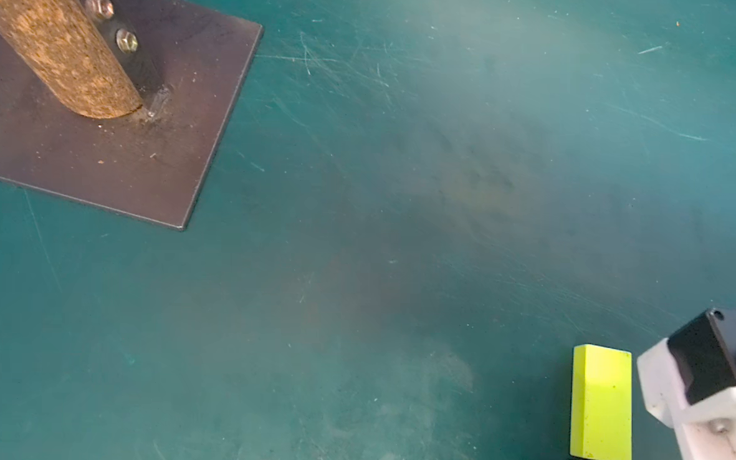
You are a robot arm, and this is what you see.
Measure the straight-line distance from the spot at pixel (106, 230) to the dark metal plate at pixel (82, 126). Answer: approx. 6.2 centimeters
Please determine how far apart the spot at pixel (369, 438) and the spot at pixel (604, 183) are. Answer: approx. 21.8 centimeters
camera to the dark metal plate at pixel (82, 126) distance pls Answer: approx. 26.4 centimeters
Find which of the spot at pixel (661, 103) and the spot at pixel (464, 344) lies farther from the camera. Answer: the spot at pixel (661, 103)
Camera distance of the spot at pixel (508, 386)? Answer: approx. 23.2 centimeters
